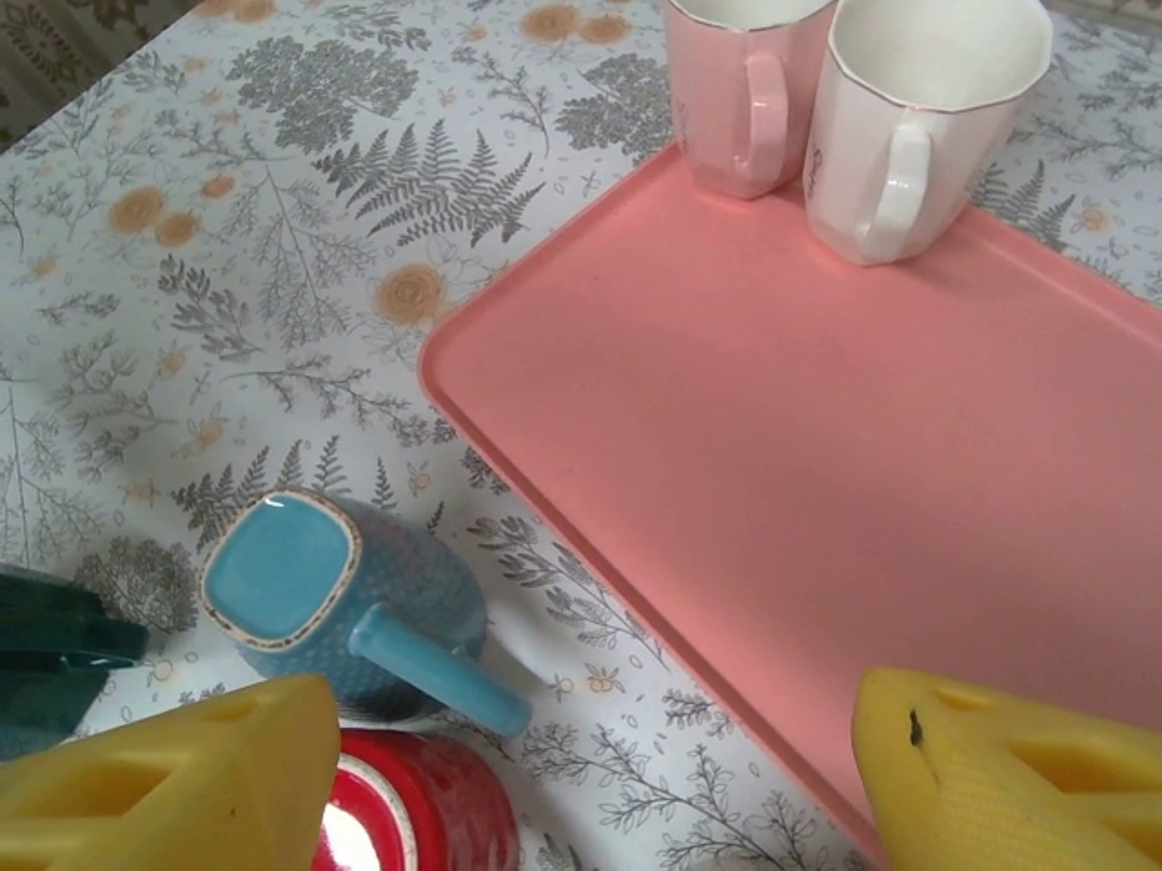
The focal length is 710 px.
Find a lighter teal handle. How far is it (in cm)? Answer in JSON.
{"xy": [382, 639], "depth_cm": 22.4}
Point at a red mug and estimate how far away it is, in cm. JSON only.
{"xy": [418, 802], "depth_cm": 20.6}
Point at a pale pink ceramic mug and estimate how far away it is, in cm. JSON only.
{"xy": [745, 58], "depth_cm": 29.9}
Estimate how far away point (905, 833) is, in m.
0.08
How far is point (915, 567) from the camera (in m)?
0.29
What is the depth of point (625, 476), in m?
0.33
